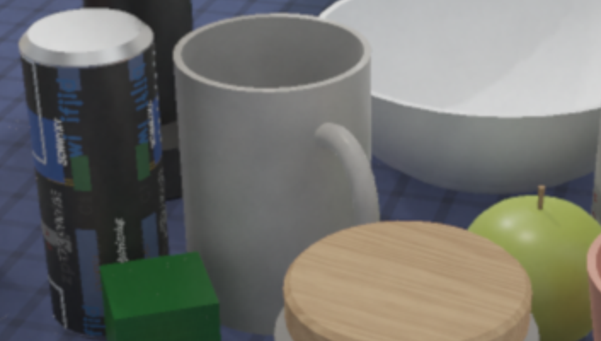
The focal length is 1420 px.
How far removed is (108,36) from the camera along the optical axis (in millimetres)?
563

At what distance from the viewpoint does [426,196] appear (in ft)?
2.365

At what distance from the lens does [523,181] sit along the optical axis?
0.680m

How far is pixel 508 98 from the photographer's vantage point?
802 millimetres

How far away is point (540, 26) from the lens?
807mm

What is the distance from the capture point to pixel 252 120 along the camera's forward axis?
56.6 centimetres

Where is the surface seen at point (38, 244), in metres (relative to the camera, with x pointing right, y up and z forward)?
(-0.126, -0.036, 0.685)

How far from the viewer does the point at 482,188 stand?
27.19 inches

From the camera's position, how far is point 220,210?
59.2cm

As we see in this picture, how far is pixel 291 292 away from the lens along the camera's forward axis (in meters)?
0.451
